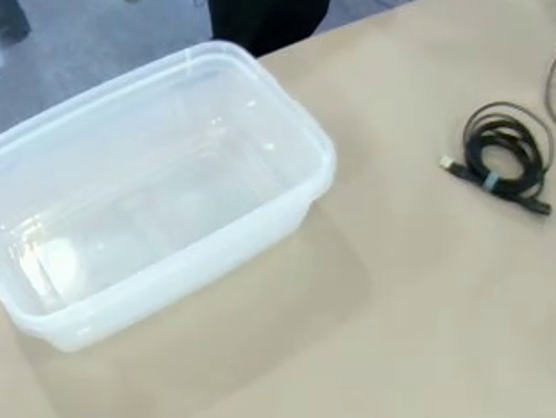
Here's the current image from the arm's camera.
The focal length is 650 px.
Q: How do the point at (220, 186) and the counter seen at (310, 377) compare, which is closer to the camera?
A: counter seen at (310, 377)
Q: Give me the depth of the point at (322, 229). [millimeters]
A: 693
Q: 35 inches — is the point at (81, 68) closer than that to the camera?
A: Nope
